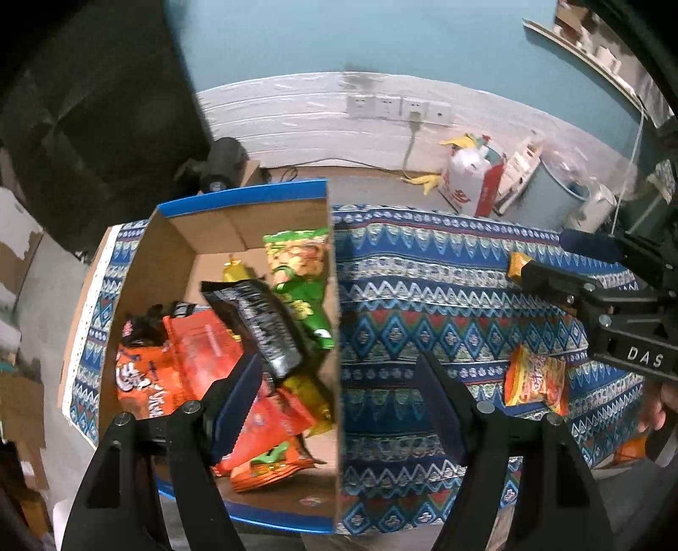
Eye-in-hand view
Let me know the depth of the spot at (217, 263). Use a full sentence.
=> The spot at (217, 263) sits 344 millimeters from the camera.
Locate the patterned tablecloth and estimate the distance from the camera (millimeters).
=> (423, 296), 297 millimeters
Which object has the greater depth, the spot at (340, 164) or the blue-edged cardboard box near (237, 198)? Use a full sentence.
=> Of the spot at (340, 164) and the blue-edged cardboard box near (237, 198), the camera is farther from the spot at (340, 164).
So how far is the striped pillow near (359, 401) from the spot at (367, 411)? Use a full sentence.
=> This image doesn't seem to have a striped pillow in it.
